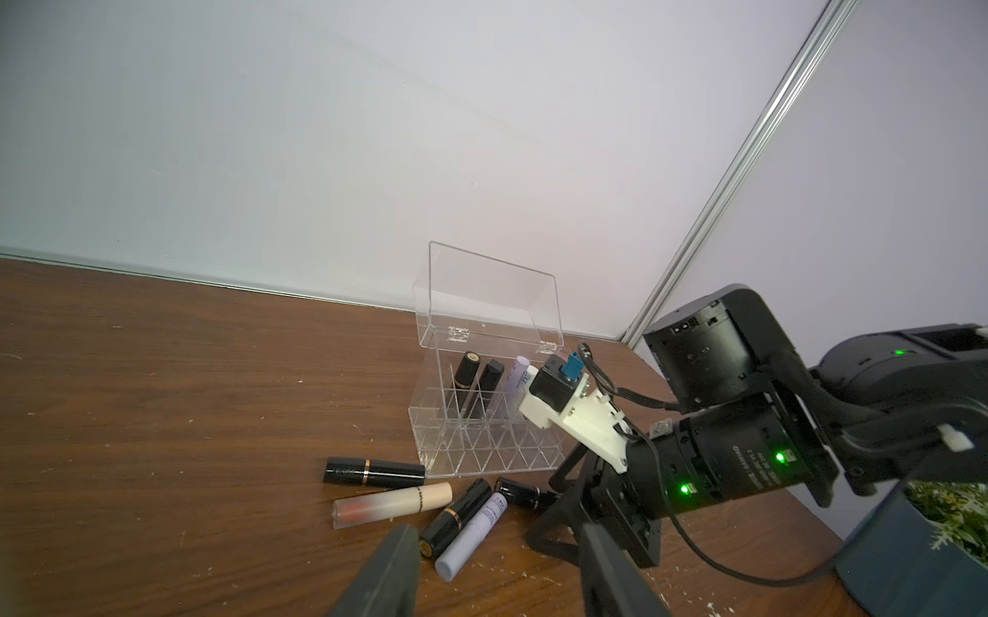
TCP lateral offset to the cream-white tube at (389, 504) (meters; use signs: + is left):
0.08
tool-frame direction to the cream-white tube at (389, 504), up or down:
down
